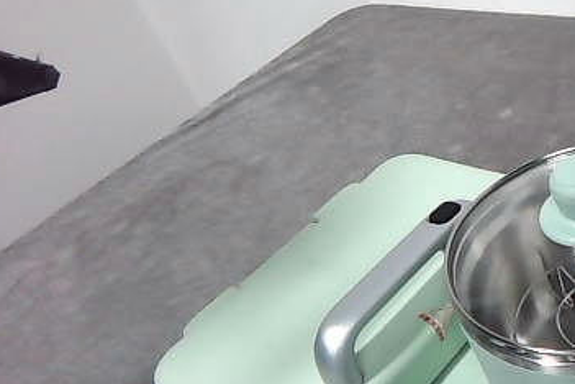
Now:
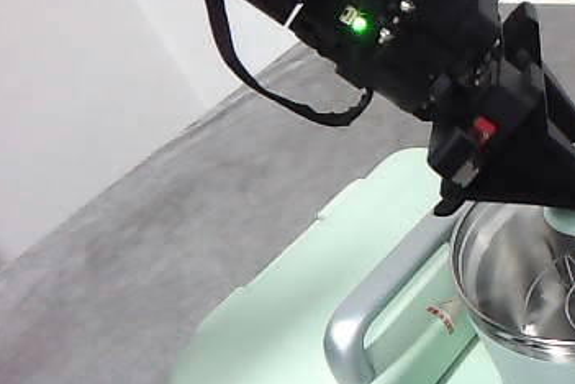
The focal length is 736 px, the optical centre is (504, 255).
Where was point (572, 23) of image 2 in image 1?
[571, 36]
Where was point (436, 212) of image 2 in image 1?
[431, 219]
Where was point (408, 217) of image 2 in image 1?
[403, 223]
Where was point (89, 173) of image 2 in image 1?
[79, 166]
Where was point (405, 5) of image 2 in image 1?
moved
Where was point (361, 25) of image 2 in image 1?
moved
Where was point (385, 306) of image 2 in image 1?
[377, 311]
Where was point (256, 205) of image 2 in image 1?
[248, 205]
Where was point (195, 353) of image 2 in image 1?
[183, 352]
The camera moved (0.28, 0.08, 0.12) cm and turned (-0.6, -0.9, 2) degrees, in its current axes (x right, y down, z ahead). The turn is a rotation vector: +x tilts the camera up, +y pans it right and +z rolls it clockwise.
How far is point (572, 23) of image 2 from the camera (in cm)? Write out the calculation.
In image 1: (571, 36)
Lens distortion: small
Corrected for the turn = (571, 36) rotated by (0.6, 0.9, -2) degrees = (575, 25)
Shift in x = 575 - 572 = 3 px, too small to triangulate
Depth by eye ≈ 84.9 cm
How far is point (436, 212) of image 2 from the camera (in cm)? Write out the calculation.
In image 1: (431, 219)
Lens distortion: small
Corrected for the turn = (431, 219) rotated by (0.6, 0.9, -2) degrees = (441, 214)
Shift in x = 441 - 436 = 5 px, too small to triangulate
Depth by eye ≈ 43.7 cm
